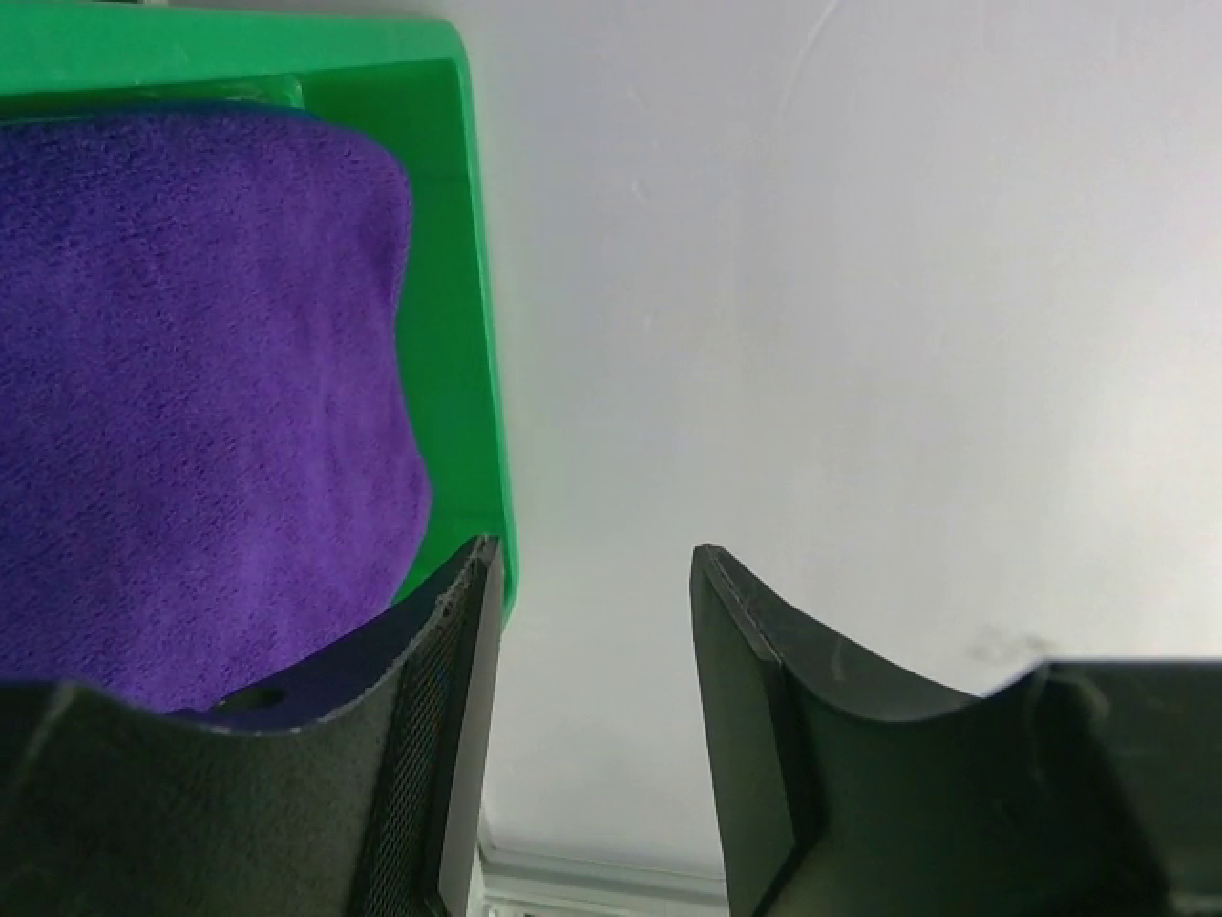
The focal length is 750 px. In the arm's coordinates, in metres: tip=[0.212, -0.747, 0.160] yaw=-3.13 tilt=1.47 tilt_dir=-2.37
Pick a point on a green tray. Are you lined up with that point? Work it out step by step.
Green tray: at (90, 42)
Where the gripper would land if lowered vertically: (234, 542)
Error right in the picture ≈ -0.039 m
Error up in the picture ≈ 0.084 m
Picture right, in the arm's axes = (cos(yaw), sin(yaw)) = (cos(-3.13), sin(-3.13)) = (-1.000, -0.012)
Picture up, in the arm's axes = (-sin(yaw), cos(yaw)) = (0.012, -1.000)
Move = error right × picture right + error up × picture up = -0.039 × (-1.000, -0.012) + 0.084 × (0.012, -1.000) = (0.040, -0.084) m
Target = tip + move = (0.212, -0.747) + (0.040, -0.084) = (0.252, -0.831) m
Distance to move = √(0.040² + (-0.084)²) = 0.093 m
Lined up (within 0.02 m)? 0.093 ≥ 0.02, so no
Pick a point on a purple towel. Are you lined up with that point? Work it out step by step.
Purple towel: at (214, 488)
Where the gripper would land if lowered vertically: (234, 542)
Error right in the picture ≈ -0.006 m
Error up in the picture ≈ 0.013 m
Picture right, in the arm's axes = (cos(yaw), sin(yaw)) = (cos(-3.13), sin(-3.13)) = (-1.000, -0.012)
Picture up, in the arm's axes = (-sin(yaw), cos(yaw)) = (0.012, -1.000)
Move = error right × picture right + error up × picture up = -0.006 × (-1.000, -0.012) + 0.013 × (0.012, -1.000) = (0.006, -0.013) m
Target = tip + move = (0.212, -0.747) + (0.006, -0.013) = (0.218, -0.760) m
Distance to move = √(0.006² + (-0.013)²) = 0.014 m
Lined up (within 0.02 m)? 0.014 < 0.02, so yes
